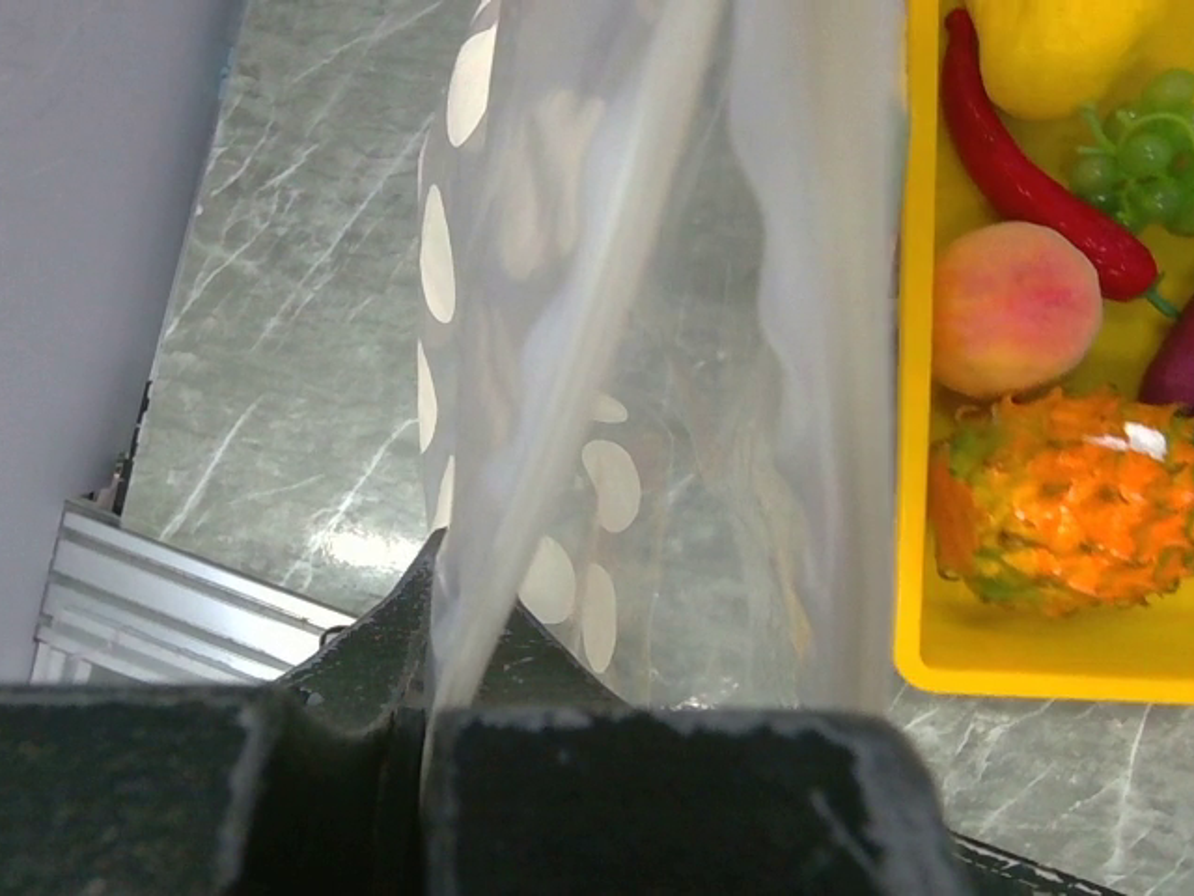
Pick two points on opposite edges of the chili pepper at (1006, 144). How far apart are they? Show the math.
Real span ≈ 14.2 cm
Edges: (942, 61), (1125, 299)
Apparent span = √((1125 - 942)² + (299 - 61)²) = 300 px
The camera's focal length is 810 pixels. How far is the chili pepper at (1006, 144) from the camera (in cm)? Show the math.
Depth = focal length · real span / apparent span = 810 · 14.2 / 300 = 38.3 cm
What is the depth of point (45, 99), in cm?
36.9
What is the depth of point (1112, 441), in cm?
33.0
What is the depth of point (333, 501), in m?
0.476
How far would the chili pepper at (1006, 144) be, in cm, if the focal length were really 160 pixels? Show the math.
Depth = focal length · real span / apparent span = 160 · 14.2 / 300 = 7.6 cm
